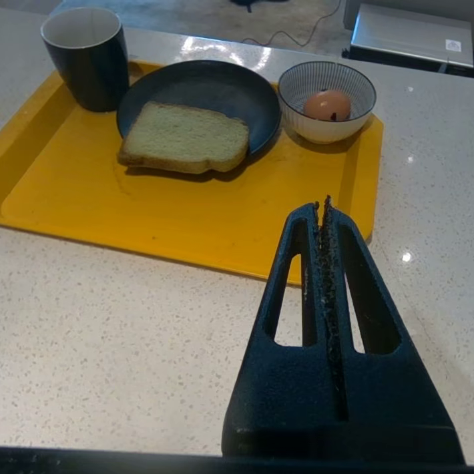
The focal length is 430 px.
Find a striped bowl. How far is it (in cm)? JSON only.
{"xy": [312, 77], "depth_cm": 52.9}
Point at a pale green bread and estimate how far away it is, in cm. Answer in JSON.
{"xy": [184, 139], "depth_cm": 48.1}
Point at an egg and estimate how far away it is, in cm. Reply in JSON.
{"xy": [326, 105], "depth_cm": 51.1}
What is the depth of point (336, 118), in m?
0.510
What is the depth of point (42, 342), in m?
0.377
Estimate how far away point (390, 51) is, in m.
1.639
